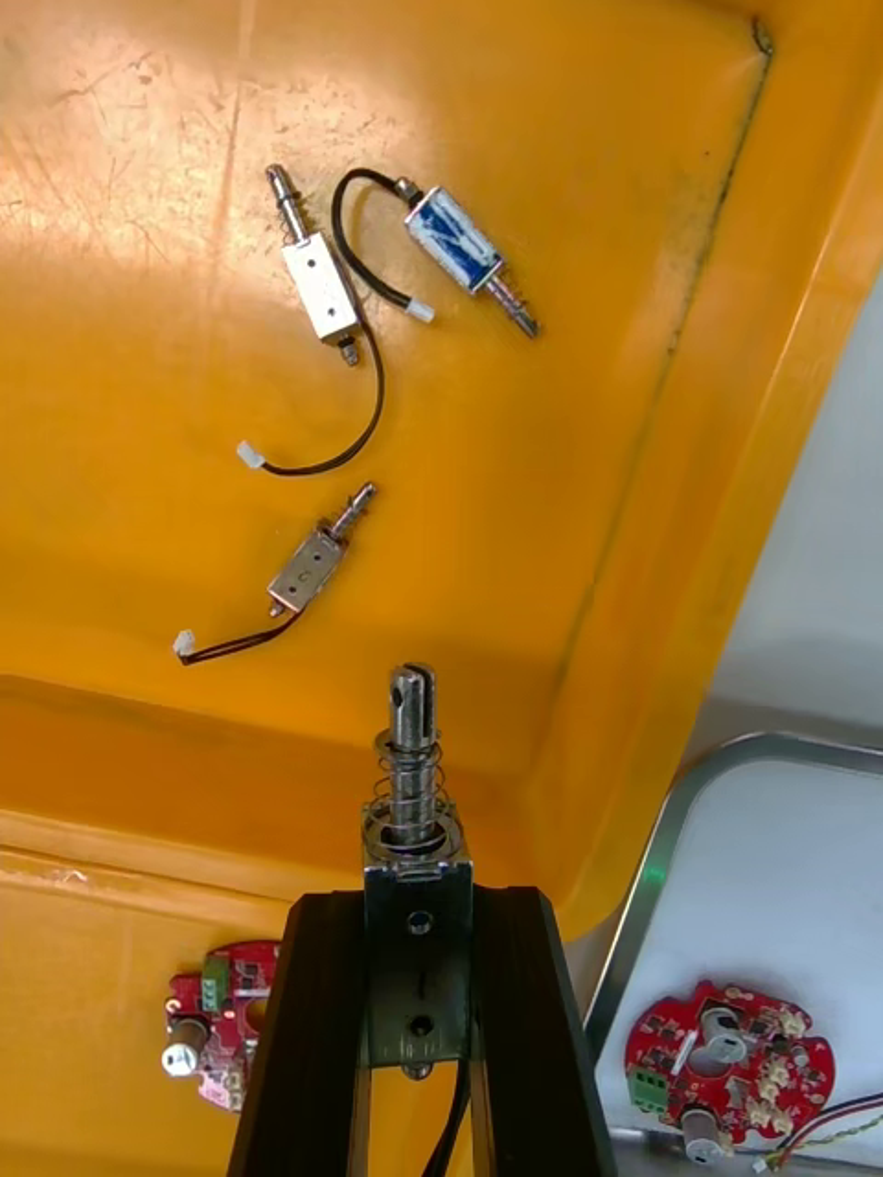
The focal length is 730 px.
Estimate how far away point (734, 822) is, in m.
0.30
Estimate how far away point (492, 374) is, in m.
0.24
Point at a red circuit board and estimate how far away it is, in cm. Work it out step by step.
Position in the image: (780, 1076)
Endpoints: (630, 1033), (829, 1092)
Apparent span = √((829 − 630)² + (1092 − 1033)²) = 208 px
True span ≈ 9.2 cm
Depth = focal length × true span ÷ apparent span = 730 × 9.2 ÷ 208 = 32.3 cm
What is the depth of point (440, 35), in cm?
21.2
